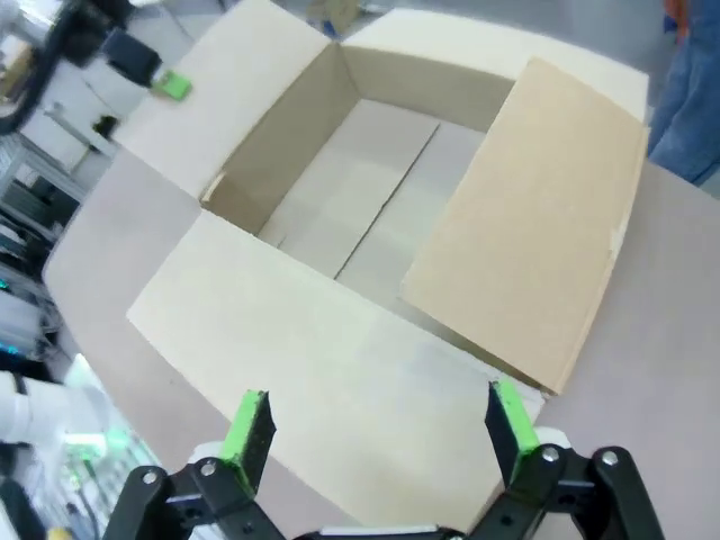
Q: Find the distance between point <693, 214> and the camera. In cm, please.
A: 29.3 centimetres
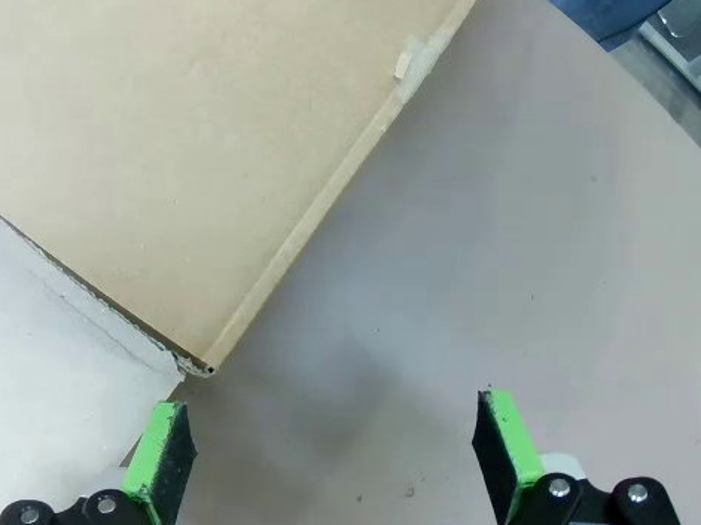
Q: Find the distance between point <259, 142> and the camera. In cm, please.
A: 15.2 centimetres
